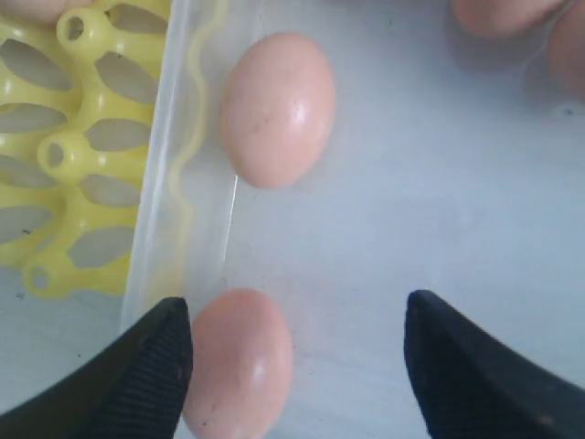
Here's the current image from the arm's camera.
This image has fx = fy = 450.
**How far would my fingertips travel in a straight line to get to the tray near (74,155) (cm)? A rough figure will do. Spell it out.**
eleven centimetres

